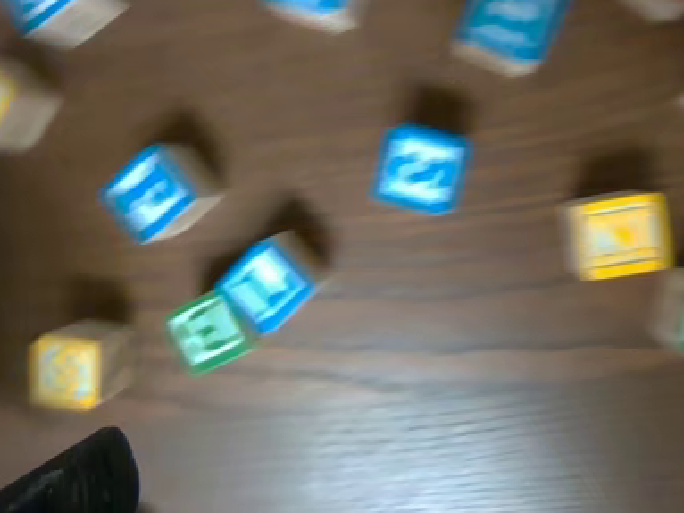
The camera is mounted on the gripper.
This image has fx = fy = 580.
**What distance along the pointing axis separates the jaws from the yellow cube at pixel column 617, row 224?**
roughly 5.4 in

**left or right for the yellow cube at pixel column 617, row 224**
right

